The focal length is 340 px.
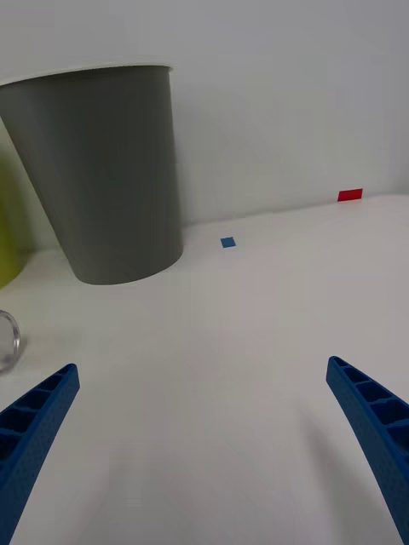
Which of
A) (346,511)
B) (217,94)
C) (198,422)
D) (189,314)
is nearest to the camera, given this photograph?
(346,511)

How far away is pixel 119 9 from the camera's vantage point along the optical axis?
44.1 centimetres

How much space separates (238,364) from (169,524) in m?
0.118

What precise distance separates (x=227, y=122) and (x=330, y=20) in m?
0.195

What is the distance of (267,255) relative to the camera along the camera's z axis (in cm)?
43.4

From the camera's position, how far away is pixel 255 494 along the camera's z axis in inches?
6.81

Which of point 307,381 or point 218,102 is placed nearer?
point 307,381

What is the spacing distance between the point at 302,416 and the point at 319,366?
49 mm

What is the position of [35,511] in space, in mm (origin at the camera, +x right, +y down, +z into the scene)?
(-91, 129, 180)

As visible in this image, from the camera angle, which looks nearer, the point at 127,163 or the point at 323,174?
the point at 127,163

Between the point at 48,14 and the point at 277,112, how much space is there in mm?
342

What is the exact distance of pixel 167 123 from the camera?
0.393 meters

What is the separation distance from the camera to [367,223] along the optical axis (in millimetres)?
489

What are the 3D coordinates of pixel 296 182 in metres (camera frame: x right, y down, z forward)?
(0.163, -0.158, 0.580)

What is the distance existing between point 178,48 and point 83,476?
518mm

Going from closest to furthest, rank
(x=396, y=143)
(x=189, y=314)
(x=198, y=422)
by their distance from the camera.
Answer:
1. (x=198, y=422)
2. (x=189, y=314)
3. (x=396, y=143)

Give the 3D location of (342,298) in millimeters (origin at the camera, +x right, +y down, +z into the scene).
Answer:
(136, 25, 324)

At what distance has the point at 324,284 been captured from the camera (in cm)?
35.2

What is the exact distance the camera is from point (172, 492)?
0.179 m

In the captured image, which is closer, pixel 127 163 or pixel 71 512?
pixel 71 512

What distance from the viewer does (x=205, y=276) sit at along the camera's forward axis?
405 millimetres

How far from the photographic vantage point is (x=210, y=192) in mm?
572

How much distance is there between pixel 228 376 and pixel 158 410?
5.7 centimetres
